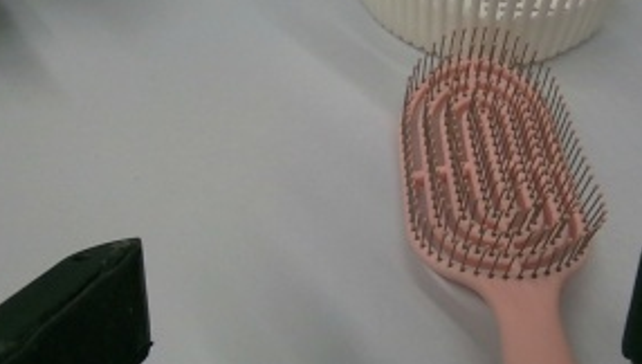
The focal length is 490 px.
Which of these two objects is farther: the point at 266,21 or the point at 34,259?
the point at 266,21

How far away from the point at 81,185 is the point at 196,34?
12.0cm

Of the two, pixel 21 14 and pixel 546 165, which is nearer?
pixel 546 165

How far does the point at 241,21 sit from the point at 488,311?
22.8cm

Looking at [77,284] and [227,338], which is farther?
[227,338]

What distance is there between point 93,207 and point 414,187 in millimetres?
148

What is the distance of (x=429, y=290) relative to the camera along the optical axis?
0.184m

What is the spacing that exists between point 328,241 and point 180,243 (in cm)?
6.5

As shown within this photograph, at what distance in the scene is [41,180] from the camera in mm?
246

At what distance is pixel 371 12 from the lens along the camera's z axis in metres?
0.291

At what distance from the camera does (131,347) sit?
0.265ft

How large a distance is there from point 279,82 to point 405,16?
74mm

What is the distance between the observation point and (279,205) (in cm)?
21.8

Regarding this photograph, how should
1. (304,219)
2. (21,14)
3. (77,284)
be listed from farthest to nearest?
(21,14) → (304,219) → (77,284)

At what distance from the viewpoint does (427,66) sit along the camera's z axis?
0.863 ft

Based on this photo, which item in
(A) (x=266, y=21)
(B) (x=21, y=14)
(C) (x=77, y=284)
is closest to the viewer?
(C) (x=77, y=284)

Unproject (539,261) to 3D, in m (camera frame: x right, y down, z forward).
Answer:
(0.077, 0.028, 0.167)

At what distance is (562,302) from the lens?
174mm

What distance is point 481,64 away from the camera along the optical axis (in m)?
0.229

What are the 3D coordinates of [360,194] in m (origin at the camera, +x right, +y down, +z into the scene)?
(0.018, 0.006, 0.216)

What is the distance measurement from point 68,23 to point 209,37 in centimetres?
10.4

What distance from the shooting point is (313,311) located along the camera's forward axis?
0.605 feet

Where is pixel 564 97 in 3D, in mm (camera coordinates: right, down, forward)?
(119, -41, 238)
